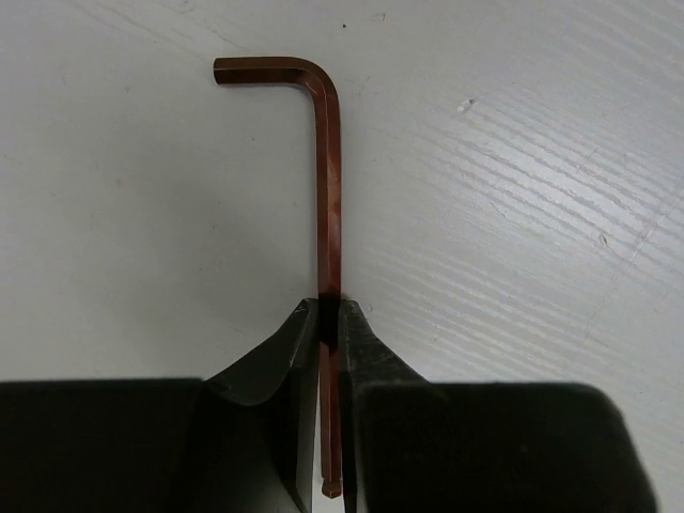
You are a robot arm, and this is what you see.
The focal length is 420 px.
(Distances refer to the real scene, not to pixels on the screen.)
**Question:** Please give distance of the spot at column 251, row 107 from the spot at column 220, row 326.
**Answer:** 77 mm

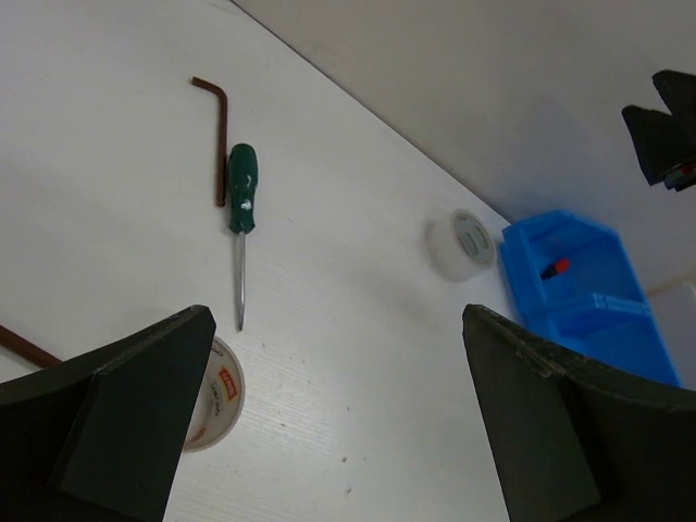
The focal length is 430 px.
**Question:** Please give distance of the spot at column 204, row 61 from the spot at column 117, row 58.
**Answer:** 97 mm

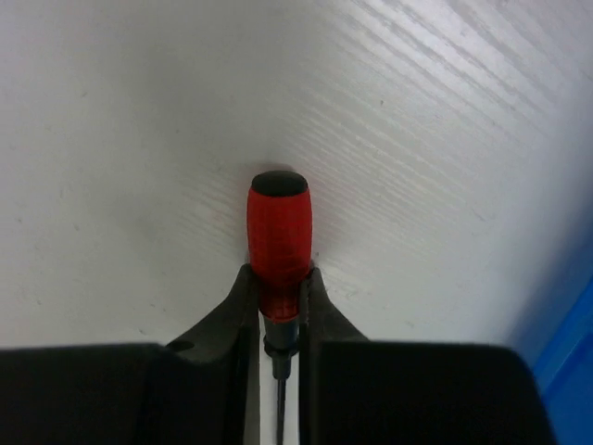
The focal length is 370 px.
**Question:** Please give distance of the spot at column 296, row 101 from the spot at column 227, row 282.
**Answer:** 80 mm

